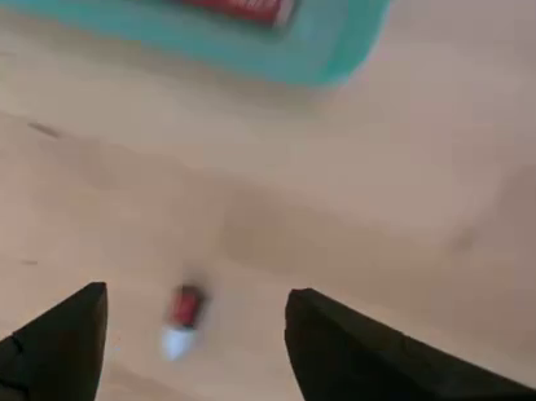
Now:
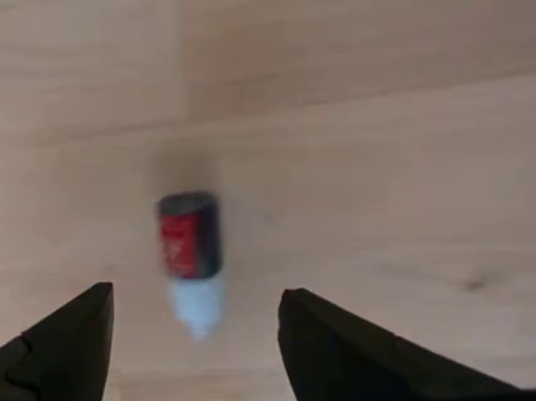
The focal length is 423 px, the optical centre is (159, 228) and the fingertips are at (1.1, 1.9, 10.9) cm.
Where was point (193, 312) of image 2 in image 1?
[173, 346]
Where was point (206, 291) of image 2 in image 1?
[185, 336]
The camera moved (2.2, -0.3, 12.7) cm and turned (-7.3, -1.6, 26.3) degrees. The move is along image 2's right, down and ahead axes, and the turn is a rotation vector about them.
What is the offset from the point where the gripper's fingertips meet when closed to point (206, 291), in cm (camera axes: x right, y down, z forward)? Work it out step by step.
Same point in image 1: (185, 336)
Lens distortion: small
Without the rotation = (185, 336) rotated by (7.3, 1.6, -26.3) degrees = (228, 257)
Disparity in y = 257 − 291 = -34 px
Pixels from centre = 257 − 228 = 29 px
Depth = (focal length × move down − pixels from centre × move ahead) / disparity = (423 × (-0.3) − 29 × 12.7) / (-34) = (-126.9 − 368.3) / (-34) = -495.2 / (-34) = 14.6 cm
Right of the camera = (x − centre x) × depth / focal length = (206 − 159) × 14.6 / 423 = 1.6 cm
Down from the camera = (y − centre y) × depth / focal length = (291 − 228) × 14.6 / 423 = 2.2 cm
Offset = (right, down, depth) − fingertips = (1.6, 2.2, 14.6) − (1.1, 1.9, 10.9) = (0.5, 0.3, 3.7) cm
Between the fingers? no
